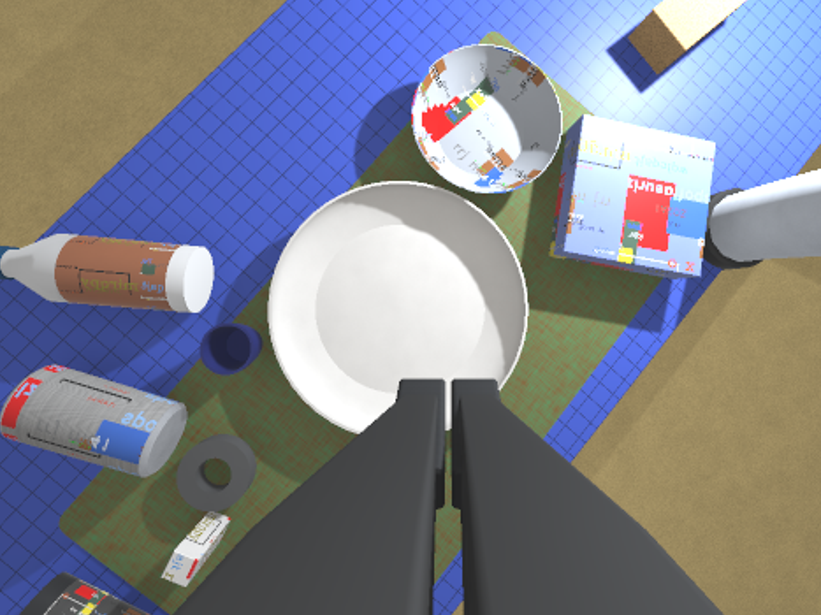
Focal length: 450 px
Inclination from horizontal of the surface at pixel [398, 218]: 16 degrees
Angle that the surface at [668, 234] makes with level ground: 0 degrees
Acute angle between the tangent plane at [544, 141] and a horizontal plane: 52 degrees
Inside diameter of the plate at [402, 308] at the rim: 24.7 cm
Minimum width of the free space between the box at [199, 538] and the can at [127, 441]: 6.1 cm
